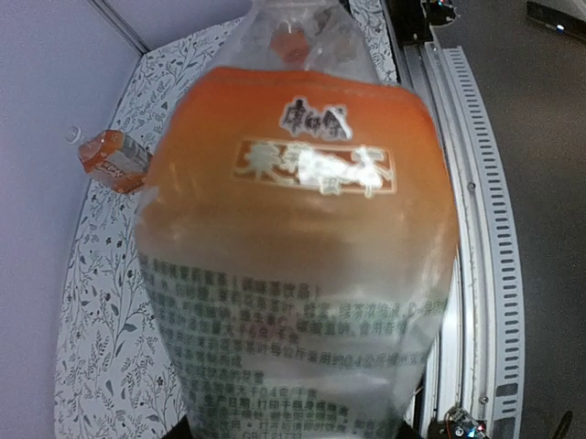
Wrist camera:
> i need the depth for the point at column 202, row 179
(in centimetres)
Somewhere near 4.1 centimetres.
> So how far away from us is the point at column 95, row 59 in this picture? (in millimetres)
684 millimetres from the camera.
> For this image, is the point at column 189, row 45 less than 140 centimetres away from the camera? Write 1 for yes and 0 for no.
1
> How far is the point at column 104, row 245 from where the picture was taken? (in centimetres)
Close to 56.4 centimetres.
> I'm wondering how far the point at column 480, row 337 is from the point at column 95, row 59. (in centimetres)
About 103.7 centimetres.
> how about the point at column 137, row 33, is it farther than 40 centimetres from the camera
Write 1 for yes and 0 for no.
1
